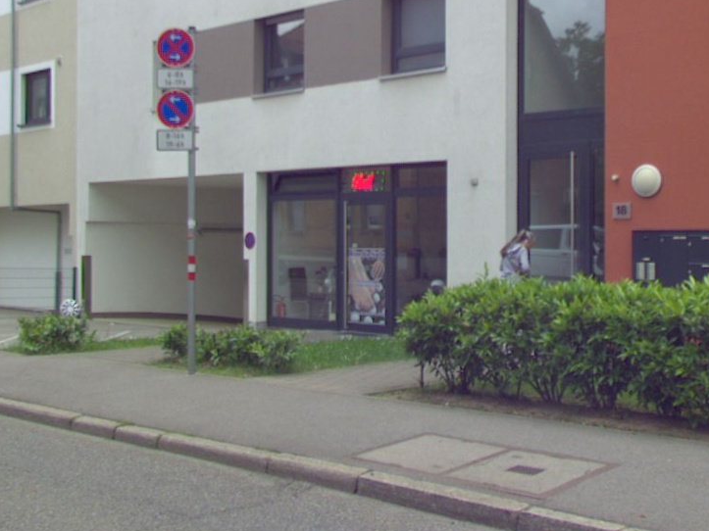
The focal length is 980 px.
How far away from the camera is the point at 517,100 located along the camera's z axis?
45.3 feet

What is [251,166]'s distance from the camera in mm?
17325

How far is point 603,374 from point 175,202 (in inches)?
629

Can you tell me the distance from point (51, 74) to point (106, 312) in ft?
17.6

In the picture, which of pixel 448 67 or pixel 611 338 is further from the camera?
pixel 448 67

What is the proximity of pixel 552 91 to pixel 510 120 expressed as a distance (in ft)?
4.34

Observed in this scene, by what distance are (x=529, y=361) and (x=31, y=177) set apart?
56.2 feet

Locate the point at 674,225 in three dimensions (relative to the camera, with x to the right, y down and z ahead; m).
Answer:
(3.98, -0.48, 11.99)

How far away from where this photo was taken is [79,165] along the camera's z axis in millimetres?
21131

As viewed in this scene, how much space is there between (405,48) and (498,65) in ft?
6.42

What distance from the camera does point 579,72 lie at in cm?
1515

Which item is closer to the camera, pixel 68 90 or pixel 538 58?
pixel 538 58

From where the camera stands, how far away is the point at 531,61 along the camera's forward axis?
1412 cm

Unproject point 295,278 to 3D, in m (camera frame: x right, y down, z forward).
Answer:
(-1.05, 0.22, 17.98)

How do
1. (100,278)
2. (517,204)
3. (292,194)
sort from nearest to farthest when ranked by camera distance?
(517,204)
(292,194)
(100,278)

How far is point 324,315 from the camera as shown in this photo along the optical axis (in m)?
17.9

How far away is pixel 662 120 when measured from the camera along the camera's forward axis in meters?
12.1

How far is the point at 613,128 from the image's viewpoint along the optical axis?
1250cm

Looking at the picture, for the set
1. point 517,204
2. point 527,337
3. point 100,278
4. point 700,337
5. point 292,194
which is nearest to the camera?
point 700,337

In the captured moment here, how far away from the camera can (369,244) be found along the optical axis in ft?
63.3

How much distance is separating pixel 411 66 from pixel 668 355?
8.88m

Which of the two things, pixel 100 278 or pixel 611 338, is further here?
pixel 100 278

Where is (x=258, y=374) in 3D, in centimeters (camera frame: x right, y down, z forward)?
(-104, 116, 1084)
